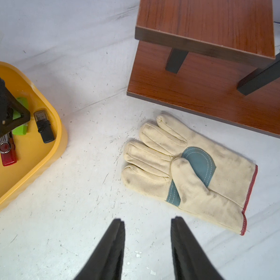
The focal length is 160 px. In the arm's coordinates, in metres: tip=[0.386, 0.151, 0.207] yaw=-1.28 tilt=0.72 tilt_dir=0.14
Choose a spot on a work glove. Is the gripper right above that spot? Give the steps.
Work glove: pixel (204, 174)
Going straight down, the gripper lands at: (133, 195)
Error right in the image ≈ 0.131 m
Error up in the image ≈ 0.035 m
Image right, in the arm's axes = (cos(yaw), sin(yaw)) = (cos(-1.28), sin(-1.28)) = (0.287, -0.958)
Image up, in the arm's axes = (-sin(yaw), cos(yaw)) = (0.958, 0.287)
Move = error right × image right + error up × image up = 0.131 × (0.287, -0.958) + 0.035 × (0.958, 0.287) = (0.071, -0.115) m
Target = tip + move = (0.386, 0.151) + (0.071, -0.115) = (0.457, 0.036) m
Distance to move = √(0.071² + (-0.115)²) = 0.135 m
Lined up (within 0.02 m)? 0.135 ≥ 0.02, so no
